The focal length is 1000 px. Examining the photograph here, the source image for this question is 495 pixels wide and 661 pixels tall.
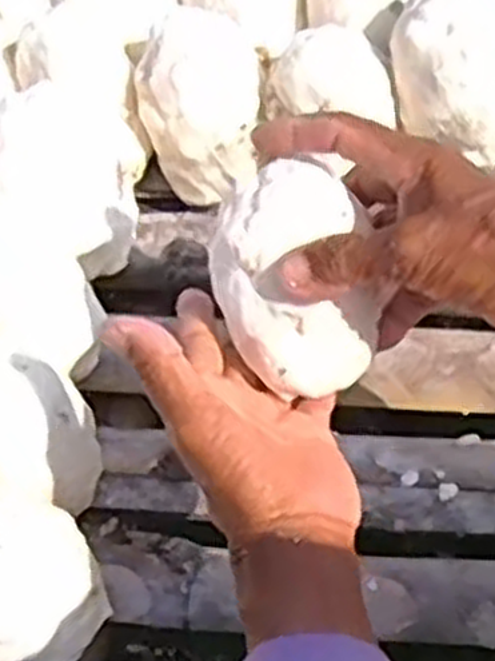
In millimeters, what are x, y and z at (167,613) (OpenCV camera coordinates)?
(-44, 154, 533)

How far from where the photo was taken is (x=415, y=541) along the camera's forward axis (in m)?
0.54

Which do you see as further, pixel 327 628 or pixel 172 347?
pixel 172 347

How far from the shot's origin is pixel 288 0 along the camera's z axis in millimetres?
689

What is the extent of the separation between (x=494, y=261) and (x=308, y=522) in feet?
0.43

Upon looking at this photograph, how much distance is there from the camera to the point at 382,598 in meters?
0.52

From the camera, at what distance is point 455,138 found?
2.052 ft

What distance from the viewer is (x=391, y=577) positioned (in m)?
0.53

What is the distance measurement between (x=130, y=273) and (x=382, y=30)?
8.43 inches

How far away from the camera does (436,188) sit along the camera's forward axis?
17.08 inches

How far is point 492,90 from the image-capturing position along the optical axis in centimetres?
61.3

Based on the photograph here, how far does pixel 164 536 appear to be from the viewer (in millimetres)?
556

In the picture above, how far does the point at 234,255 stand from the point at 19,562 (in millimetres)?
175

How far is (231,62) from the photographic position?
0.66 m

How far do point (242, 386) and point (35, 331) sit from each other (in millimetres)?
132

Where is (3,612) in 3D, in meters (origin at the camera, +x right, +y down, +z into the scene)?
(-0.115, 0.132, 0.462)

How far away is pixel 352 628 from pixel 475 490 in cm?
18.1

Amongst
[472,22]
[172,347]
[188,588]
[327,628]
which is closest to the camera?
[327,628]

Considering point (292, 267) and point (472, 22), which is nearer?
point (292, 267)

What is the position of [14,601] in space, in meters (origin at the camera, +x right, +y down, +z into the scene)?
(-0.110, 0.128, 0.464)

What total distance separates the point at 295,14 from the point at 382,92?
97mm

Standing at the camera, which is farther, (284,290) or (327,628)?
(284,290)

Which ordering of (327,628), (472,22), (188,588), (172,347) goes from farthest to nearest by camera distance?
(472,22) > (188,588) > (172,347) > (327,628)
